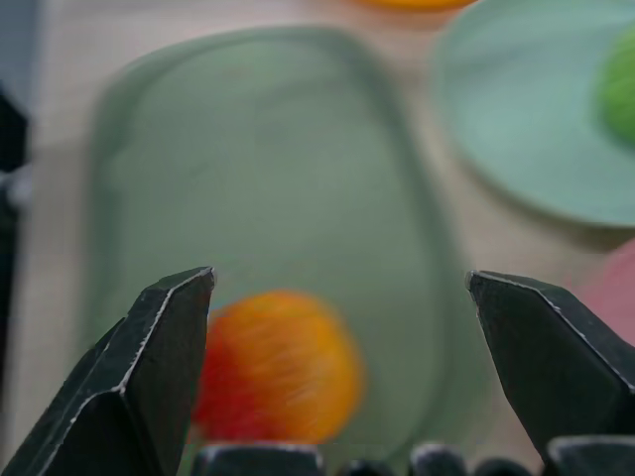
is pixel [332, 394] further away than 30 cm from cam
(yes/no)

no

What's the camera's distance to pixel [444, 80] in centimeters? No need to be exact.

26 cm

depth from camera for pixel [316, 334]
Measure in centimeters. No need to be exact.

15 cm

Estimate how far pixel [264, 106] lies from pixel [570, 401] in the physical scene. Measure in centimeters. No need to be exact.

24 cm

